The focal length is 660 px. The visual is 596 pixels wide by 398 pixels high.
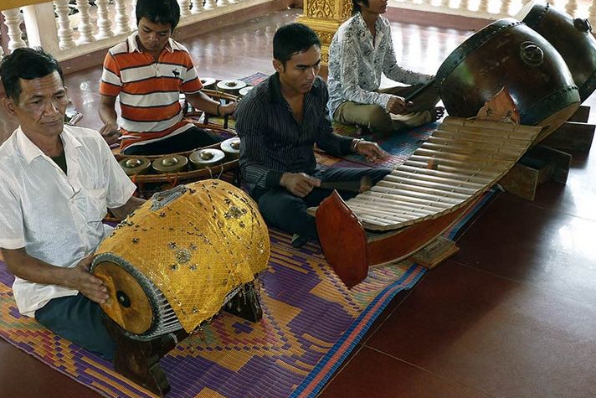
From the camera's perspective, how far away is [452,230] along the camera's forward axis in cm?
337

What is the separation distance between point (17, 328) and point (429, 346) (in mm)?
1656

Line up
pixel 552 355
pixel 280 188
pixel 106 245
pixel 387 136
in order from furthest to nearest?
pixel 387 136
pixel 280 188
pixel 552 355
pixel 106 245

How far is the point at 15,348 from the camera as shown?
2583 millimetres

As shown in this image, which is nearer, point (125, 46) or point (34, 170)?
point (34, 170)

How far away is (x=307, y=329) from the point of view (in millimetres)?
2650

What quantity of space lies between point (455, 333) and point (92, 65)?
4.61 meters

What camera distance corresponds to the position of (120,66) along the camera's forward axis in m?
3.40

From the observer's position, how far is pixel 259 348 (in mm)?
2553

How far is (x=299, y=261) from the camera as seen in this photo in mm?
3126

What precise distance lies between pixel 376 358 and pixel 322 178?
1082 mm

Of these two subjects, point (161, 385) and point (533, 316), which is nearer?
point (161, 385)

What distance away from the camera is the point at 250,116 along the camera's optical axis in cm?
309

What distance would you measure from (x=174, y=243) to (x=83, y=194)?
20.2 inches

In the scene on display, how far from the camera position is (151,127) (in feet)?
11.7

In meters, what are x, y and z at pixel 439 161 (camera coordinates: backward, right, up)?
(-3.16, 0.67, 0.18)

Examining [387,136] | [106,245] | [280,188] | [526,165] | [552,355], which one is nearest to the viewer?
[106,245]

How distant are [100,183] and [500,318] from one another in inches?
66.7

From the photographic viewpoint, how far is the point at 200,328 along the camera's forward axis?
2574 millimetres

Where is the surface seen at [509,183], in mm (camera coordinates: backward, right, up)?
(-3672, 1163, 88)

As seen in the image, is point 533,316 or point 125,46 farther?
point 125,46

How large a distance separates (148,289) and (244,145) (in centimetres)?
129

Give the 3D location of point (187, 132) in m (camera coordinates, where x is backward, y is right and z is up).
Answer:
(-3.65, -0.62, 0.37)
